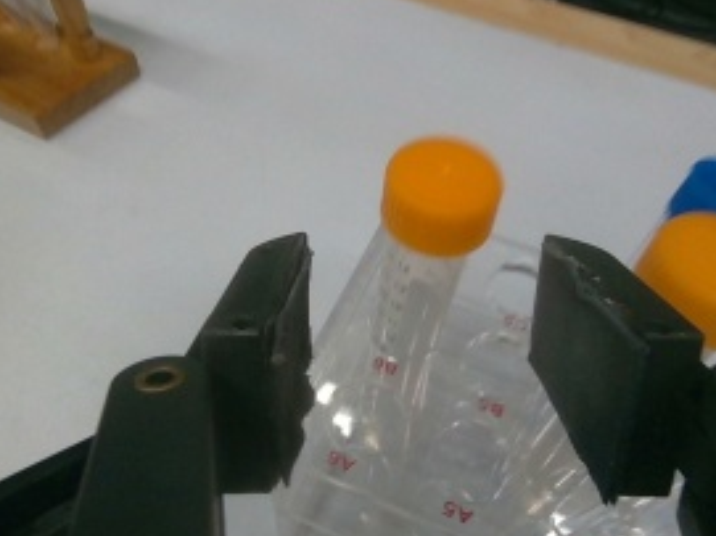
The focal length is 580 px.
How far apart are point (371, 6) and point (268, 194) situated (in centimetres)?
18.6

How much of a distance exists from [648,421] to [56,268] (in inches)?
9.01

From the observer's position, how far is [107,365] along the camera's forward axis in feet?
0.682

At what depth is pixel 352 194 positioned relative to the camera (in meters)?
0.266

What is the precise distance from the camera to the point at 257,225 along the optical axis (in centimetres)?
25.3

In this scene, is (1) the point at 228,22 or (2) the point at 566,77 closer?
(2) the point at 566,77

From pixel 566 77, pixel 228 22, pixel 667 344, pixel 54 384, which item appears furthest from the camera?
pixel 228 22

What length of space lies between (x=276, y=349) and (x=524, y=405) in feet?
0.237

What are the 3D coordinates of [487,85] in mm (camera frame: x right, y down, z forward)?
(74, -105, 325)

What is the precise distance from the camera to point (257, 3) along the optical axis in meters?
0.372

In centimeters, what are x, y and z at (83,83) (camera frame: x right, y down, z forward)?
(-13.9, -9.4, 28.8)

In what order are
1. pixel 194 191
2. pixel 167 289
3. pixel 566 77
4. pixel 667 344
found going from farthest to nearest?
1. pixel 566 77
2. pixel 194 191
3. pixel 167 289
4. pixel 667 344

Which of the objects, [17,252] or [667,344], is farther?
[17,252]

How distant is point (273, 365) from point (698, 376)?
5.1 centimetres

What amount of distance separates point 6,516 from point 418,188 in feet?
0.237

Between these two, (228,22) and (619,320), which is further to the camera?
(228,22)

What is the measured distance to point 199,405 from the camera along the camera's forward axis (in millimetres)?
64

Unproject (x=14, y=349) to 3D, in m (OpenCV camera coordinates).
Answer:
(-0.125, 0.030, 0.210)

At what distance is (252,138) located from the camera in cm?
28.9

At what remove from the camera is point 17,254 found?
0.237m

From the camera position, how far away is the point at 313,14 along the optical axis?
36.7 centimetres

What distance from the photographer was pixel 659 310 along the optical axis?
0.240 feet

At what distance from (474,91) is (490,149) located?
5.0 cm
